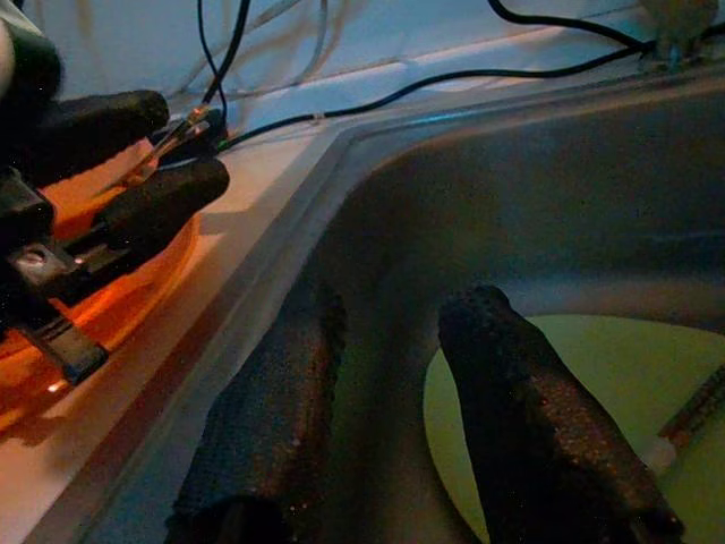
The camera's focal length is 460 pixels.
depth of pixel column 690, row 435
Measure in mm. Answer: ~255 millimetres.
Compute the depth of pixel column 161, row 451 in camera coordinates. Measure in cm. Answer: ~13.7 centimetres.
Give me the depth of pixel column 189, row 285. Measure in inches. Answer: ~9.0 inches.
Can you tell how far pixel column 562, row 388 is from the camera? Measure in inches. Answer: ~2.6 inches.
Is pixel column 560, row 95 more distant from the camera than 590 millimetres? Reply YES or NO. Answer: NO.
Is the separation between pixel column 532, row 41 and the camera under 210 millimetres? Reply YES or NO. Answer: NO.
